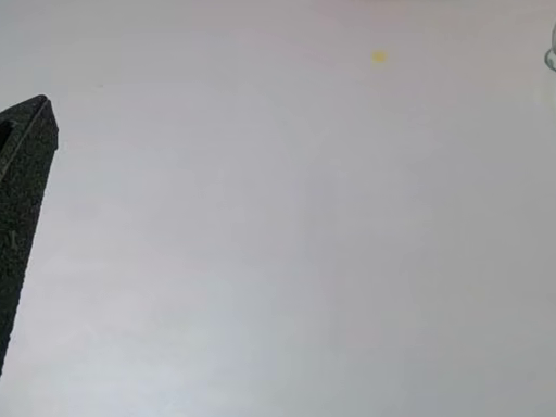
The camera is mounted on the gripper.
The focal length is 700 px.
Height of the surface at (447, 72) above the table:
0mm
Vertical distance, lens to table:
314mm
